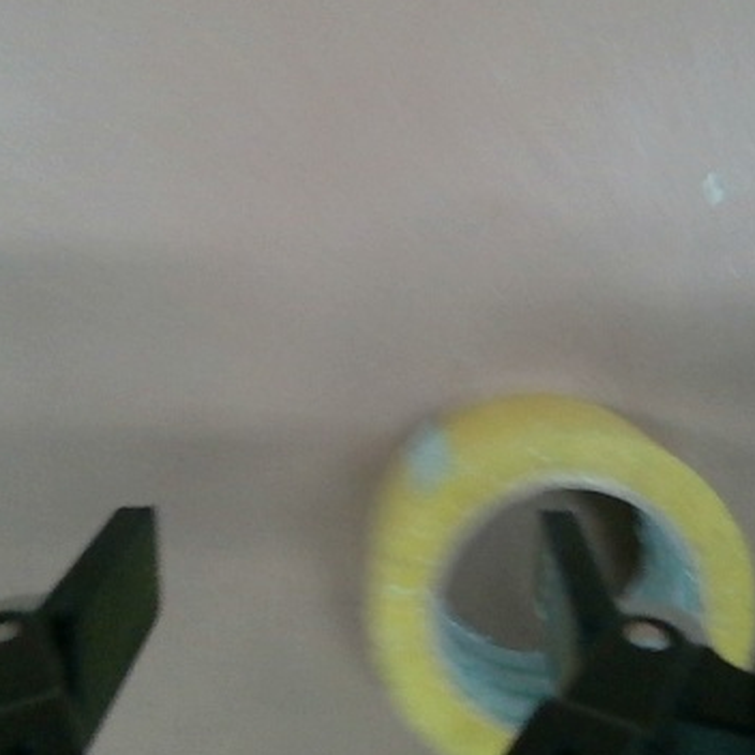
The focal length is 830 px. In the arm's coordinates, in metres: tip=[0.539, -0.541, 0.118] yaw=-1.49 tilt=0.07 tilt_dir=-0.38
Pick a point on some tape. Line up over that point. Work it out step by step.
Tape: pixel (464, 689)
Going straight down, the gripper lands at: (356, 439)
Error right in the image ≈ 0.031 m
Error up in the image ≈ -0.064 m
Image right, in the arm's axes = (cos(yaw), sin(yaw)) = (cos(-1.49), sin(-1.49)) = (0.081, -0.997)
Image up, in the arm's axes = (-sin(yaw), cos(yaw)) = (0.997, 0.081)
Move = error right × image right + error up × image up = 0.031 × (0.081, -0.997) + (-0.064) × (0.997, 0.081) = (-0.061, -0.036) m
Target = tip + move = (0.539, -0.541) + (-0.061, -0.036) = (0.478, -0.577) m
Distance to move = √((-0.061)² + (-0.036)²) = 0.071 m
Already lined up (within 0.02 m)? 0.071 ≥ 0.02, so no
